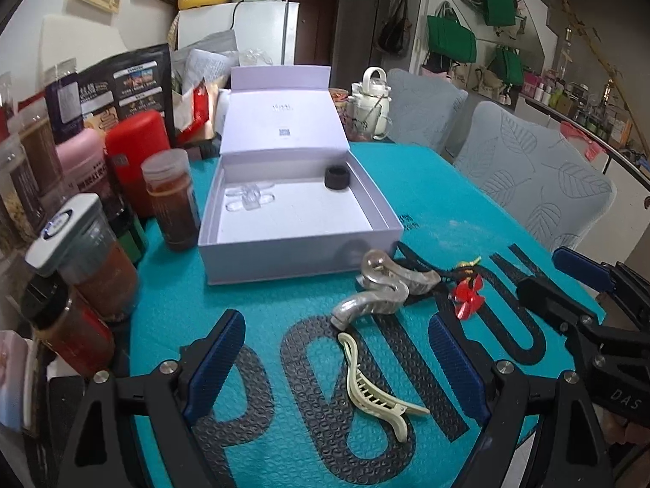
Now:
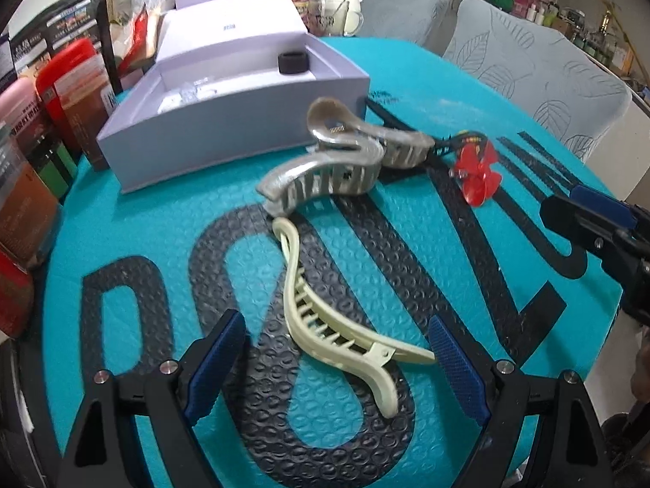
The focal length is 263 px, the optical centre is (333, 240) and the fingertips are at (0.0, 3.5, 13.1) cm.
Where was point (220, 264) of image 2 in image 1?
[303, 355]
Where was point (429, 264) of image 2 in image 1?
[428, 360]
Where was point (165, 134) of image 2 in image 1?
[252, 253]
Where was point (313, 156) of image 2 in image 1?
[366, 293]
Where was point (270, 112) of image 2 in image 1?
[334, 250]
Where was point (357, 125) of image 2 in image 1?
[392, 268]
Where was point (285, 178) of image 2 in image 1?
[349, 309]
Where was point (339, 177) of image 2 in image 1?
[379, 306]
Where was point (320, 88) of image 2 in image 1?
[367, 234]
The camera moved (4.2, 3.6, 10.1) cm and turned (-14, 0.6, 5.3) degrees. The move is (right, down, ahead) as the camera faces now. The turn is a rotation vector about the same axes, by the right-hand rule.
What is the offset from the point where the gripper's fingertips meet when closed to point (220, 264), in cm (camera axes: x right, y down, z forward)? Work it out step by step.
In image 1: (303, 355)
Lens distortion: small
Without the rotation = (303, 355) rotated by (14, -0.6, -5.3) degrees = (310, 287)
Disparity in x = 310 - 220 = 90 px
Pixels from centre = 310 - 333 = -23 px
Depth = (focal length × move right - pixels from centre × move ahead) / disparity = (263 × 4.2 - (-23) × 10.1) / 90 = (1104.6 - (-232.3)) / 90 = 1336.9 / 90 = 14.9 cm
Right of the camera ≈ -6.8 cm
Down from the camera ≈ 1.5 cm
From the fingertips = (right, down, depth) - fingertips = (-6.8, 1.5, 14.9) - (0.0, 3.5, 13.1) = (-6.8, -2.0, 1.8) cm
Is that point where the fingertips would close? no
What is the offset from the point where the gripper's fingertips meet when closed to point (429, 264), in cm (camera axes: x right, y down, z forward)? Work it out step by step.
In image 1: (428, 360)
Lens distortion: too large to triangulate
Estimated depth ≈ 14.8 cm
Right of the camera ≈ 5.7 cm
Down from the camera ≈ 1.5 cm
From the fingertips = (right, down, depth) - fingertips = (5.7, 1.5, 14.8) - (0.0, 3.5, 13.1) = (5.7, -2.0, 1.7) cm
Is that point where the fingertips would close? no
